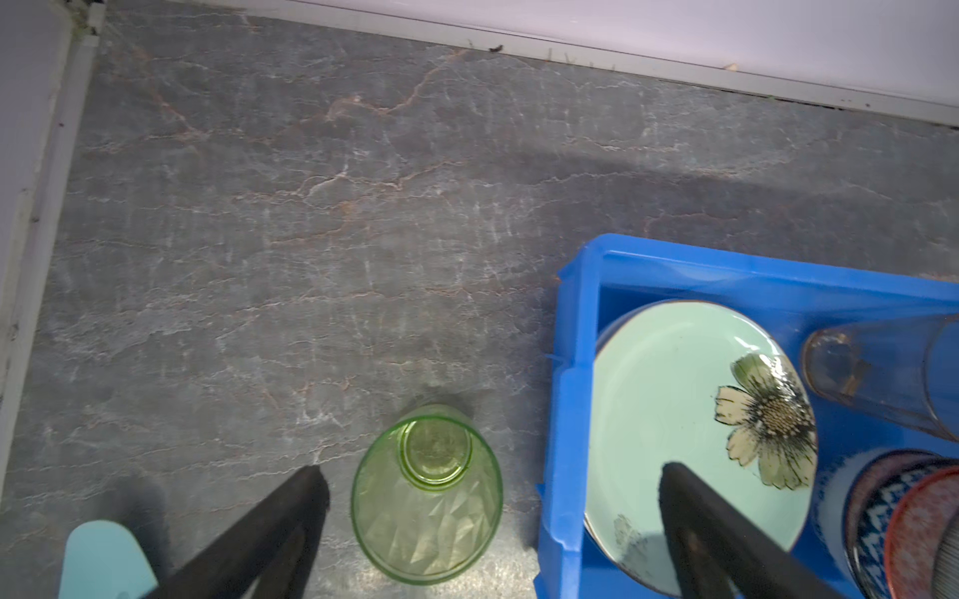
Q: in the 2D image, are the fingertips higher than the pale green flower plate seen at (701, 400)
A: No.
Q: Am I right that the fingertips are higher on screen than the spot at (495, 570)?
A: Yes.
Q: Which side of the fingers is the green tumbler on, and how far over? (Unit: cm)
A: 3 cm to the left to line up with the green tumbler.
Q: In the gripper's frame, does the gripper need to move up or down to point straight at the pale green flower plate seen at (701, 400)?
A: To aim directly at the pale green flower plate seen at (701, 400), the end effector must shift, in its own frame, down.
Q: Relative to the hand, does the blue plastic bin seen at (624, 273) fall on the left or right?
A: Looks like right.
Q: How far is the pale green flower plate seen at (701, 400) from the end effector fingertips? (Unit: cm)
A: That's about 24 cm.
